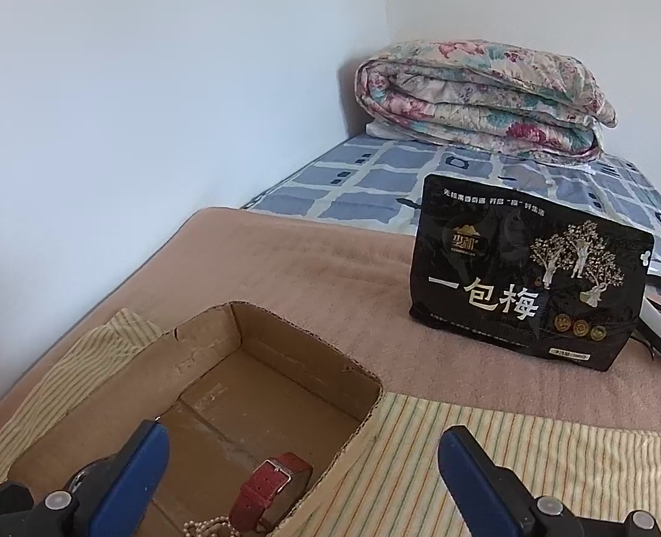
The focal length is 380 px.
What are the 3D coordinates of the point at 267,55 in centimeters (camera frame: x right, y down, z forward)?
(-12.0, -45.0, 68.8)

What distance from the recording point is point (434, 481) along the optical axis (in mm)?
234

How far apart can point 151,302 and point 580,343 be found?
0.481 meters

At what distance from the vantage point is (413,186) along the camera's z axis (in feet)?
2.375

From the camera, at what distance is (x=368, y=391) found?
10.02 inches

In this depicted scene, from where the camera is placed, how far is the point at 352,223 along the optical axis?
59.3cm

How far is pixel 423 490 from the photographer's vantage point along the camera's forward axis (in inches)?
8.99

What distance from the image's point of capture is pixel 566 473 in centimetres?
22.1

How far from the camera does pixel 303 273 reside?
469mm

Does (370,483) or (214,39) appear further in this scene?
(214,39)

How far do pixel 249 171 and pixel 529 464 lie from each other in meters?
0.674

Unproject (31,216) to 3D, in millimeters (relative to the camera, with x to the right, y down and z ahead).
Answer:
(-348, -76, 339)

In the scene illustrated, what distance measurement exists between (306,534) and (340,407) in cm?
10.7

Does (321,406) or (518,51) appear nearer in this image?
(321,406)

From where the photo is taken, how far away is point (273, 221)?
0.580m

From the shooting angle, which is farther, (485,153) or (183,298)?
(485,153)

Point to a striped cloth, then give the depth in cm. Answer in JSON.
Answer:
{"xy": [419, 506], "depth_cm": 21.8}
